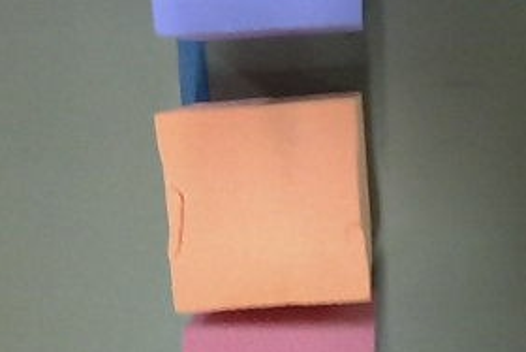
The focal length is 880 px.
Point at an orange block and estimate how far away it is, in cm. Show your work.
Position in the image: (265, 176)
Opposite edges: (258, 99), (271, 306)
Apparent span = √((271 − 258)² + (306 − 99)²) = 207 px
True span ≈ 6.2 cm
Depth = focal length × true span / apparent span = 880 × 6.2 / 207 = 26.4 cm
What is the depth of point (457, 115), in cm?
31.7
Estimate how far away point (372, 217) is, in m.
0.323
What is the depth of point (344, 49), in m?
0.314
